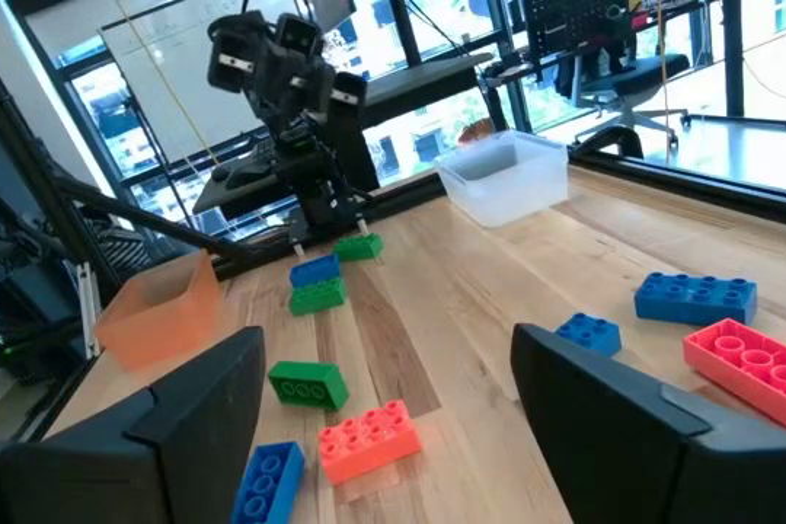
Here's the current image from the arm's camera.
What is the distance between the camera and the green block @ (307, 383)? Report lengths in inches.
15.0 inches

What is the distance between the camera and the blue block @ (683, 299)? Report lengths in inches.
12.8 inches

What is the distance between the camera and the red block @ (754, 366)? Report lengths in inches.
10.1 inches

